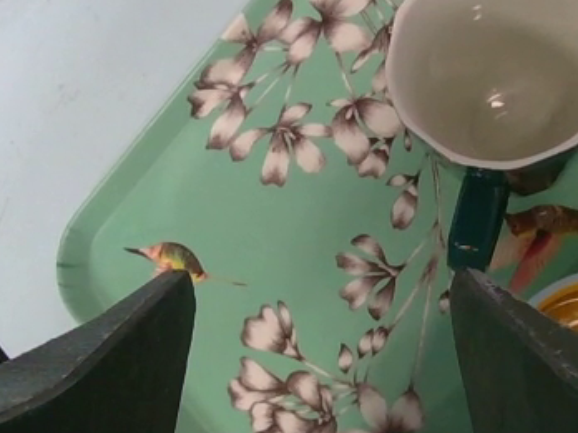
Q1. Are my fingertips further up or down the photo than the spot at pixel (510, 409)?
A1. The fingertips are further up in the photo.

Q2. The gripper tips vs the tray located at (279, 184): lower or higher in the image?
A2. In the image, the gripper tips appear lower than the tray located at (279, 184).

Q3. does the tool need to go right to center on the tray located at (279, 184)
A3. no

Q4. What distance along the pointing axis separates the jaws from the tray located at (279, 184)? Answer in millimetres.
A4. Around 164 mm forward.

